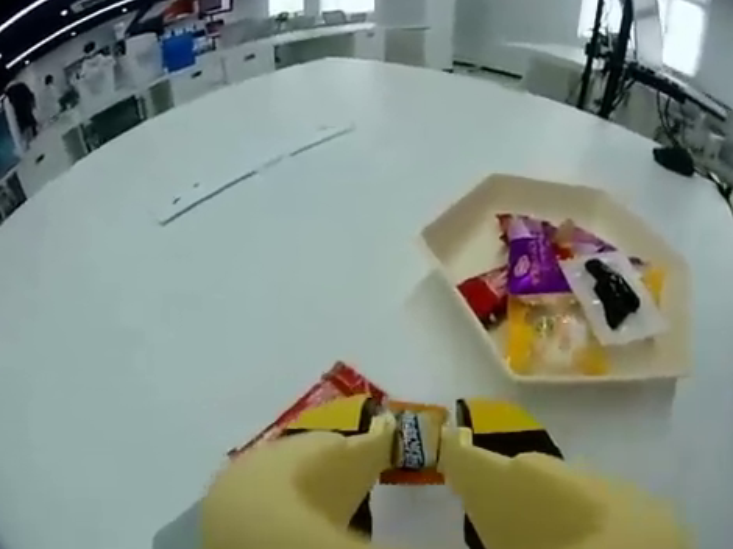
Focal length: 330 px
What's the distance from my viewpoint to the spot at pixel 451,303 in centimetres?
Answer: About 21.1 cm.
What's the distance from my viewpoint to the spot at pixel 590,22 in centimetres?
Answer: About 238.6 cm.
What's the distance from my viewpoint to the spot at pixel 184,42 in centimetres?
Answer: About 151.9 cm.
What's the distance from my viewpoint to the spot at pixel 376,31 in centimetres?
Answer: About 236.6 cm.
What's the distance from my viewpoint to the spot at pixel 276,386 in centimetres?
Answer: About 17.8 cm.
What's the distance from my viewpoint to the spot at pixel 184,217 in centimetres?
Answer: About 30.7 cm.
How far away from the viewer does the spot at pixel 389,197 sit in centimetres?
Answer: Its depth is about 30.1 cm.
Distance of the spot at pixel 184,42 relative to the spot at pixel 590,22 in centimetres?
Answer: I'd say 426.2 cm.
